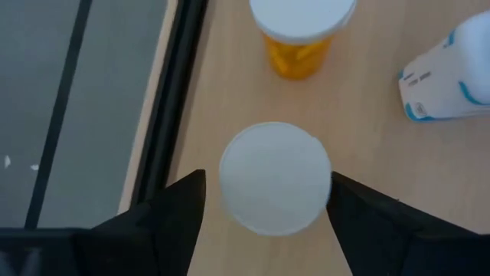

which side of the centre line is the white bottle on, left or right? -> Right
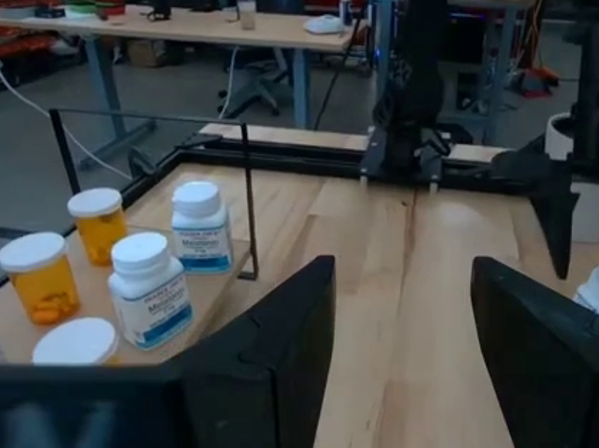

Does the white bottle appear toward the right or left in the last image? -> Left
